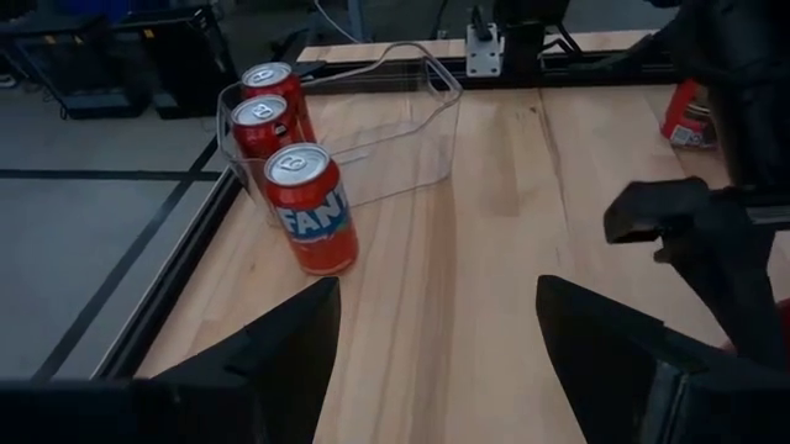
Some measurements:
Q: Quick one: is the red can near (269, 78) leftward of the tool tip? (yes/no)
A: Yes
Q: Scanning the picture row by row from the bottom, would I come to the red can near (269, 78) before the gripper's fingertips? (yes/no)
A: No
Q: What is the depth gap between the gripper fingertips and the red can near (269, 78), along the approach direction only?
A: About 14.2 inches
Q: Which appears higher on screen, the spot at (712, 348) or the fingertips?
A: The fingertips
